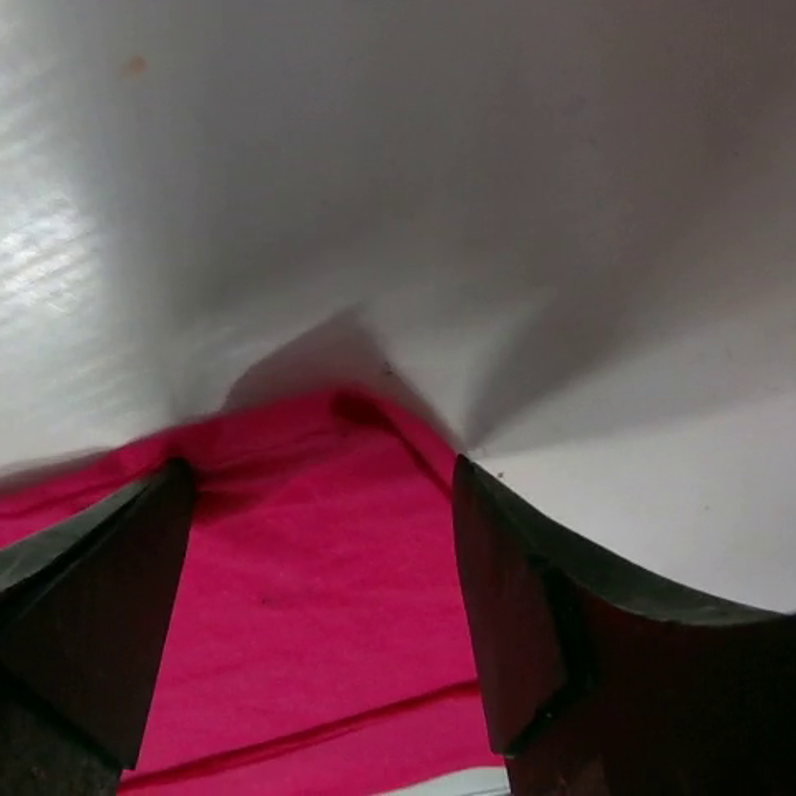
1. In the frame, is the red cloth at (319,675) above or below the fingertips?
below
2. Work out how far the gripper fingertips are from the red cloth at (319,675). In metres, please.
about 0.133 metres
